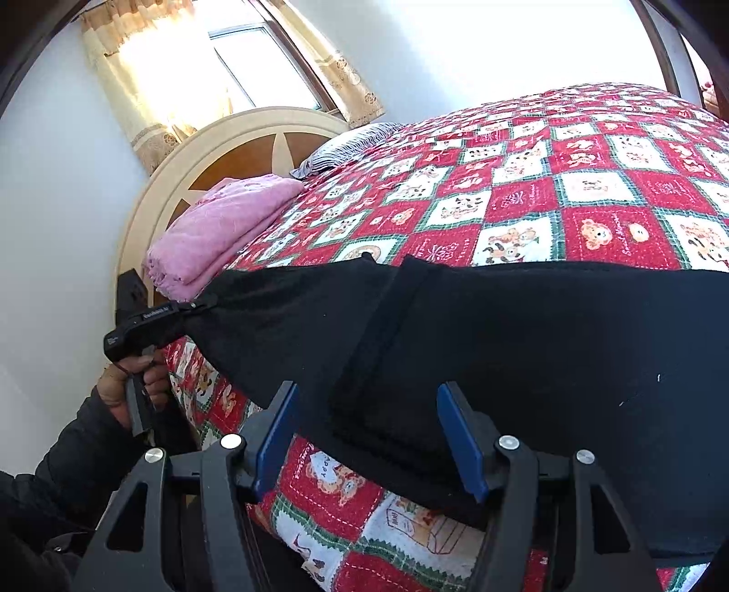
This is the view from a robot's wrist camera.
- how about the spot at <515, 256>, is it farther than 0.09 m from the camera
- yes
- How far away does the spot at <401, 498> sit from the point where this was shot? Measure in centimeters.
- Its depth is about 12.7 cm.
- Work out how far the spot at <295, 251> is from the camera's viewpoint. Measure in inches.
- Somewhere near 18.1 in.
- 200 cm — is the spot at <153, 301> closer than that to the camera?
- yes
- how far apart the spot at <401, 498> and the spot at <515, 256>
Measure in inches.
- Best guess: 7.4 in.
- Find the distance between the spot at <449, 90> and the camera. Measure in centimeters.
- Close to 165.1 cm.
